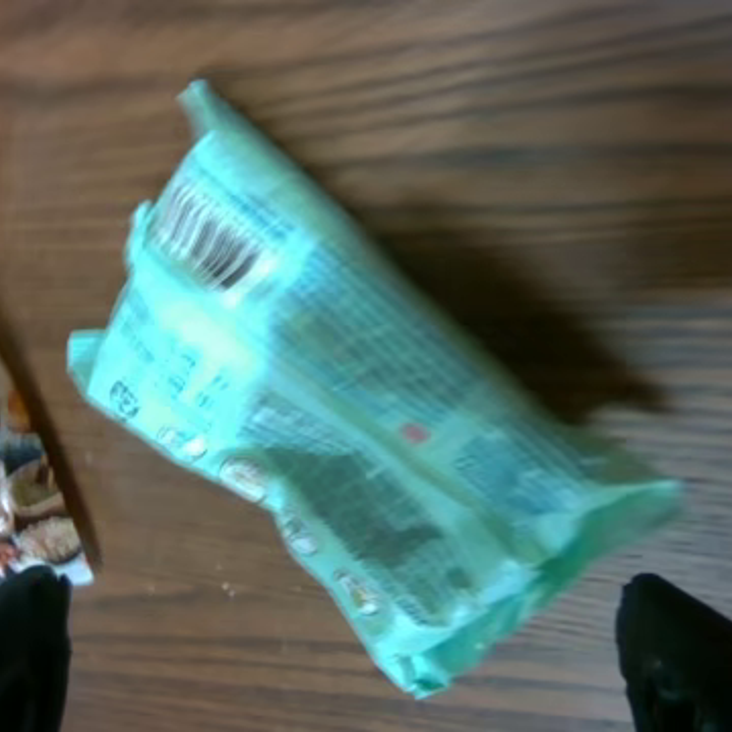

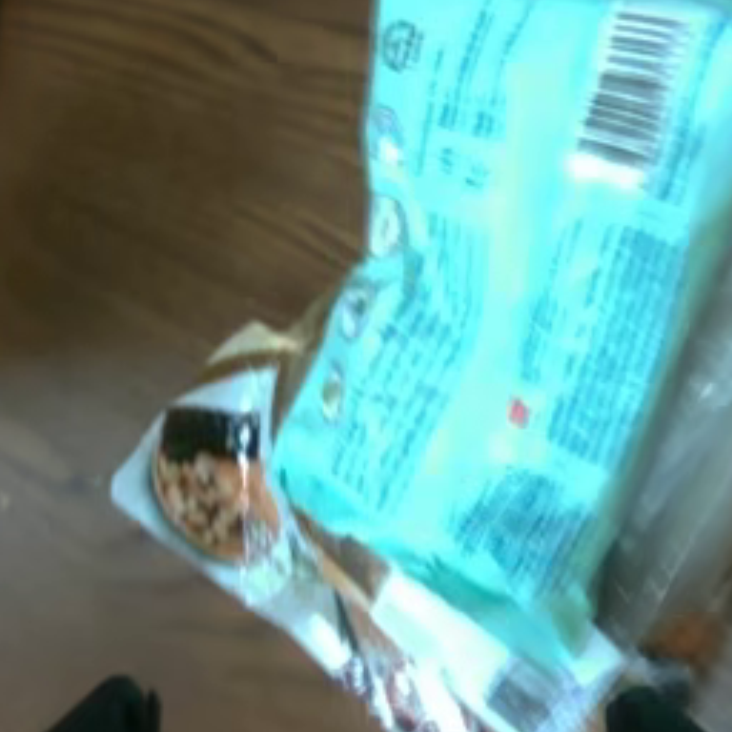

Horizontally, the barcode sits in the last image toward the right.
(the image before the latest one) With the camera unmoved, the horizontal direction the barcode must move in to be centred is right.
